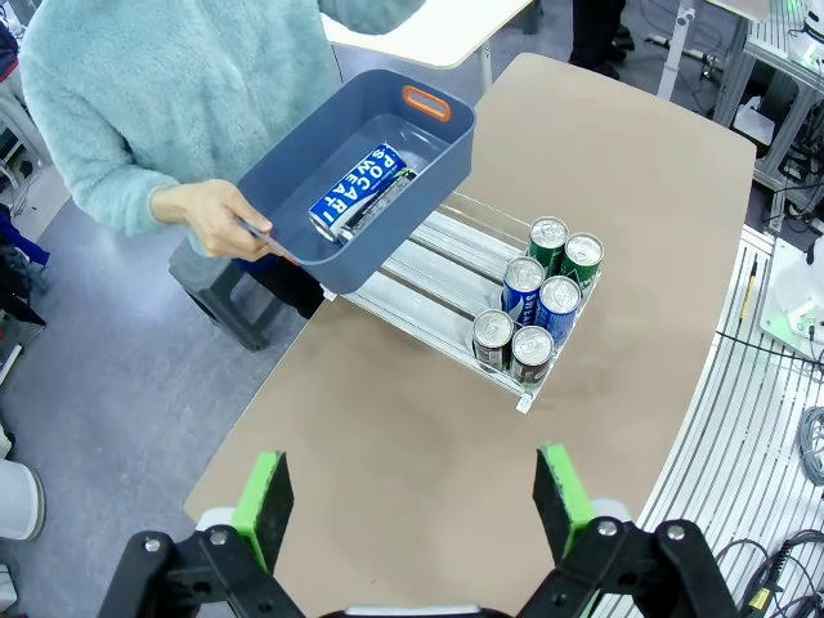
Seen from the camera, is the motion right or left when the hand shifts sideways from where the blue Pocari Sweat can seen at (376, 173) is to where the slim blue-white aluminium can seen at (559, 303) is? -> right
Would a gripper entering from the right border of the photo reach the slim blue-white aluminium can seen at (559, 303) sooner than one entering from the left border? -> yes
